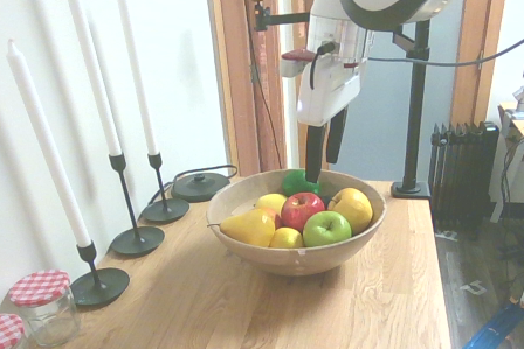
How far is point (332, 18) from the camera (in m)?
0.582
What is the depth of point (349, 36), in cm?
58.2
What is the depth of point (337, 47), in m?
0.589
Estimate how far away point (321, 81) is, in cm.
56.3
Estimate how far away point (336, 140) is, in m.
0.732
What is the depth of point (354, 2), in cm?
47.4
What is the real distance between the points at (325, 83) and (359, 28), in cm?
8.8
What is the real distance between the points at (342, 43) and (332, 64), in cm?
3.9
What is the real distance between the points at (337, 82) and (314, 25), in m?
0.078
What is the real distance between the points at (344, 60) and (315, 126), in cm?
9.4
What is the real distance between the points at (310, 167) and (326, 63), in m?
0.155
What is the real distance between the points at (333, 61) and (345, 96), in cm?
8.6
